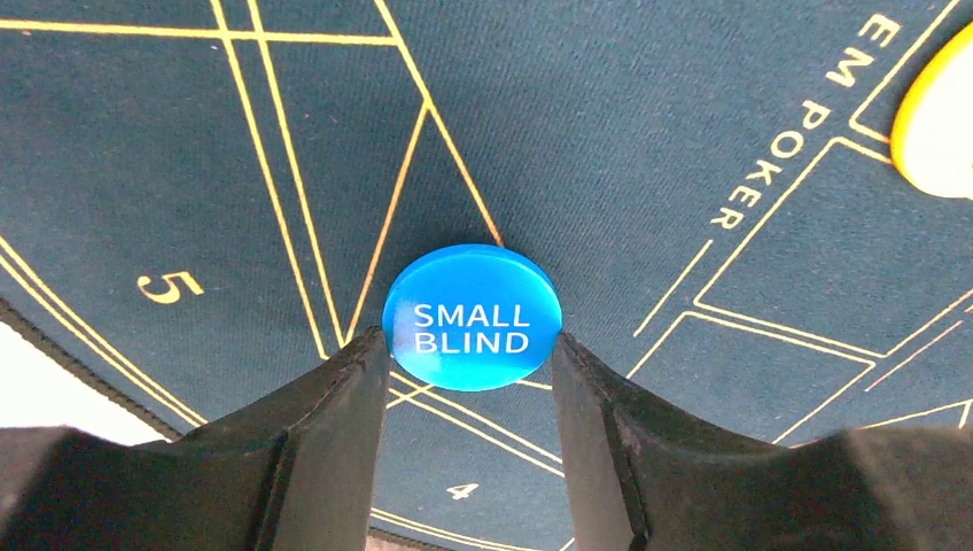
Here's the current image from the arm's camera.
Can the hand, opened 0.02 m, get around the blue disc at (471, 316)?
No.
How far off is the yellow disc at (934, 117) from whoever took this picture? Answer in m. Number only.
0.115
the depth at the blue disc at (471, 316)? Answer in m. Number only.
0.138
